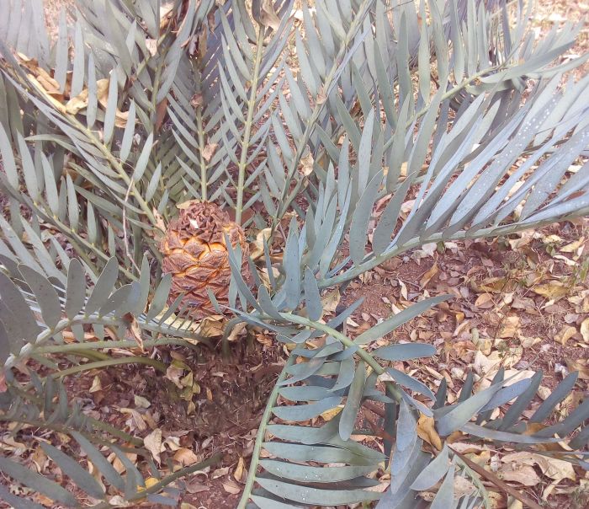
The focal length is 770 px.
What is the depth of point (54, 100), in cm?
176.3
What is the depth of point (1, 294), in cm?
124.2
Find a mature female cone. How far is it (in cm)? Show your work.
Pixel: (201, 256)
Edge pixels: (198, 318), (204, 202)
Size in the image = √((204 − 198)² + (318 − 202)²) = 116 px
Actual size ≈ 28.0 cm
Distance = focal length × actual size ÷ size in the image = 770 × 28.0 ÷ 116 = 185.9 cm
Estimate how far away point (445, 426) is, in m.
1.401
